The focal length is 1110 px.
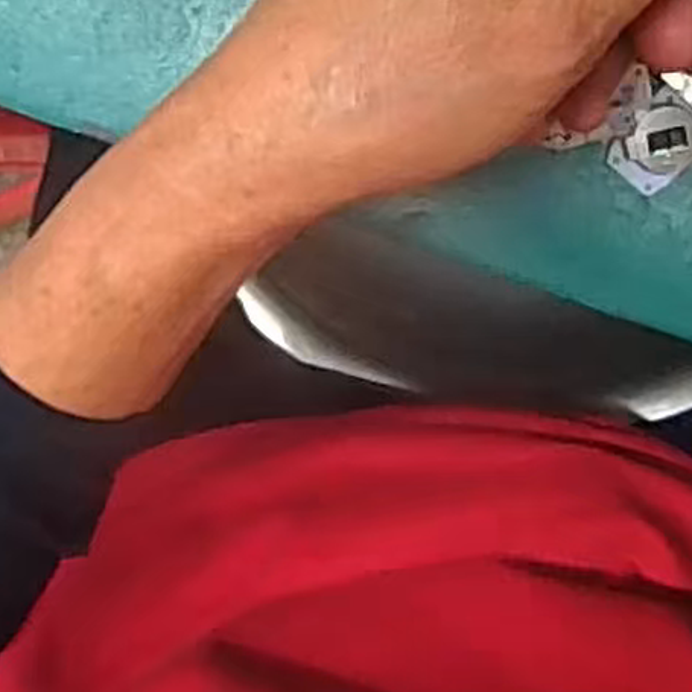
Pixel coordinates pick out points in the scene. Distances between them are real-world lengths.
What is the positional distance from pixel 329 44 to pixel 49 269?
0.07m

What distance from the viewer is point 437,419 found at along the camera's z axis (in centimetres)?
42.7

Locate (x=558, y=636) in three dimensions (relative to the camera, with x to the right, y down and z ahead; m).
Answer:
(0.060, 0.080, 0.319)

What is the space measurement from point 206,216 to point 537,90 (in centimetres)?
6.4

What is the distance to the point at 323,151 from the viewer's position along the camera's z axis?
194 mm

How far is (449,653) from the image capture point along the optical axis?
31.1 centimetres

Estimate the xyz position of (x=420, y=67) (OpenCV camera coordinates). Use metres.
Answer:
(0.013, -0.048, 0.187)

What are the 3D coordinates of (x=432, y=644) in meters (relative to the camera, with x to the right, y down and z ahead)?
(0.024, 0.079, 0.312)

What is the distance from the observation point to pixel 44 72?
29.7 centimetres

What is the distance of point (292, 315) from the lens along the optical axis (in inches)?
20.72

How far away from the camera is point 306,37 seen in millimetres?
191

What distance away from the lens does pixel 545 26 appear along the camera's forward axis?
7.28 inches

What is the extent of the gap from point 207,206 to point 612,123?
119 mm

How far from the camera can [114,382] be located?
0.24m

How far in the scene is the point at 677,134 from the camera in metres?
0.27

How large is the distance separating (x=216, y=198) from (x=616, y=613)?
7.55 inches
